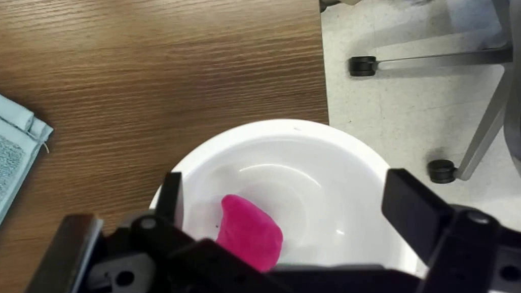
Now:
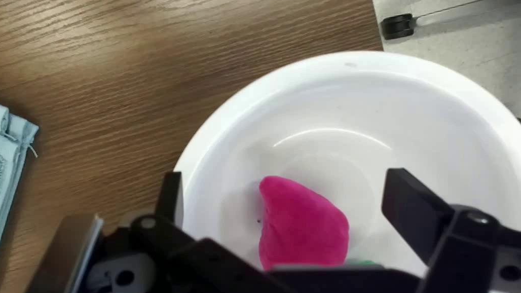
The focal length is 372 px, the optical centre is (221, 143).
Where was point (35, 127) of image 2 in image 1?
[51, 129]
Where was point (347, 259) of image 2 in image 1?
[279, 263]
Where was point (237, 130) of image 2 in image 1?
[212, 159]
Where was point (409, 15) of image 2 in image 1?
[373, 58]
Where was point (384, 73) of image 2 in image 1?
[317, 139]
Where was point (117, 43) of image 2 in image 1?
[127, 74]
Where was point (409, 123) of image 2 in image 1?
[334, 171]
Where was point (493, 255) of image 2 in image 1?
on the gripper
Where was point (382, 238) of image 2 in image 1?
[307, 250]
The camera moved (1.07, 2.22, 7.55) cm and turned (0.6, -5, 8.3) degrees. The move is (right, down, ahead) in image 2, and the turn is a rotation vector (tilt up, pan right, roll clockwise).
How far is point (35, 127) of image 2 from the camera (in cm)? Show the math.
Same point in image 1: (51, 129)
Lens distortion: small
With the camera's turn undone = (51, 129) rotated by (-0.6, 5, -8.3) degrees = (89, 155)
Parallax in x = 89 − 35 = 54 px
Pixels from centre = 89 − 221 = -132 px
Depth = (focal length × move right − pixels from centre × move ahead) ÷ parallax = (372 × 1.07 − (-132) × 7.55) ÷ 54 = (398.04 − (-996.6)) ÷ 54 = 1394.64 ÷ 54 = 25.8 cm
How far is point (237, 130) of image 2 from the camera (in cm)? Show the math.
Same point in image 1: (212, 159)
Lens distortion: small
With the camera's turn undone = (212, 159) rotated by (-0.6, 5, -8.3) degrees = (247, 162)
Parallax in y = 162 − 130 = 32 px
Pixels from centre = 162 − 143 = 19 px
Depth = (focal length × move down − pixels from centre × move ahead) ÷ parallax = (372 × 2.22 − 19 × 7.55) ÷ 32 = (825.84 − 143.45) ÷ 32 = 682.39 ÷ 32 = 21.3 cm
